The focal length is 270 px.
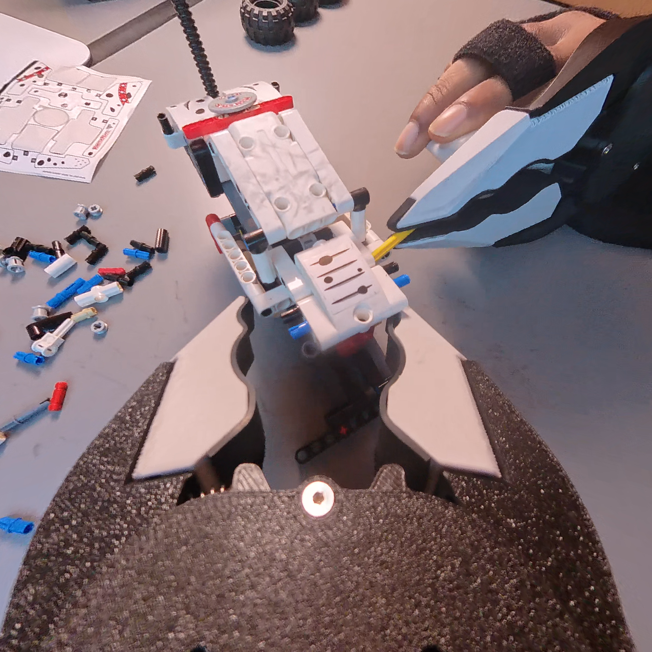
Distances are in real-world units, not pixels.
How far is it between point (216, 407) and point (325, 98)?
313mm

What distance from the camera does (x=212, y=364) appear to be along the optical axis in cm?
8.9

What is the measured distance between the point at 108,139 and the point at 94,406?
22.0 cm

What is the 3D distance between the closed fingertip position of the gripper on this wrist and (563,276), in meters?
0.19

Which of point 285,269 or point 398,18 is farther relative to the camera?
point 398,18

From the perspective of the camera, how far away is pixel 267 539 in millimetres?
47

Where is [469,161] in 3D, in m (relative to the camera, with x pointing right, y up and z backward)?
(0.061, 0.069, -0.115)

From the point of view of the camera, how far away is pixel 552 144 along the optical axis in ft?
0.40

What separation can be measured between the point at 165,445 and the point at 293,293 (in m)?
0.07

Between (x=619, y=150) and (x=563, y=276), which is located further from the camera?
(x=563, y=276)

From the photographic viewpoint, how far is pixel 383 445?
78mm

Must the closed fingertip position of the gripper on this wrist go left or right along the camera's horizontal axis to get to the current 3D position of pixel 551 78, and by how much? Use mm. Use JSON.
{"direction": "right", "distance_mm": 98}

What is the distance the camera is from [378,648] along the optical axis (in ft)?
0.12

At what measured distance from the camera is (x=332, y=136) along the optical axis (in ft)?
0.81

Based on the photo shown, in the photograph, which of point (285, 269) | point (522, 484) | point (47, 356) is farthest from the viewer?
point (47, 356)

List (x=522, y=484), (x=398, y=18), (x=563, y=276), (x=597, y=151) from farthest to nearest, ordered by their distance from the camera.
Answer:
(x=398, y=18) > (x=563, y=276) > (x=597, y=151) > (x=522, y=484)

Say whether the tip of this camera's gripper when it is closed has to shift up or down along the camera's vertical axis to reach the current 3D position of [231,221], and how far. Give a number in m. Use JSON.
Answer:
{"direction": "up", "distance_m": 0.041}

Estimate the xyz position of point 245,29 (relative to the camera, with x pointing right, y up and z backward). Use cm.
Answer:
(-8.6, 31.3, -28.9)

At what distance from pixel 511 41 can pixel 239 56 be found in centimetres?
28.4

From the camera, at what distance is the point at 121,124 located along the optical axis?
234 millimetres

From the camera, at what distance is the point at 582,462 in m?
0.16

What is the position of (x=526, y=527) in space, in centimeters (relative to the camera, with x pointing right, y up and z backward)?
(3.8, -3.8, -5.2)

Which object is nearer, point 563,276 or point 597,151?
point 597,151

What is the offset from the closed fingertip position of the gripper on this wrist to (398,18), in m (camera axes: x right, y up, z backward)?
(0.088, 0.360, -0.180)

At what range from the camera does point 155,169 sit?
21.9 cm

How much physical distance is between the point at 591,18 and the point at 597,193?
0.263 ft

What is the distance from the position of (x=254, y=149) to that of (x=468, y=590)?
0.468 ft
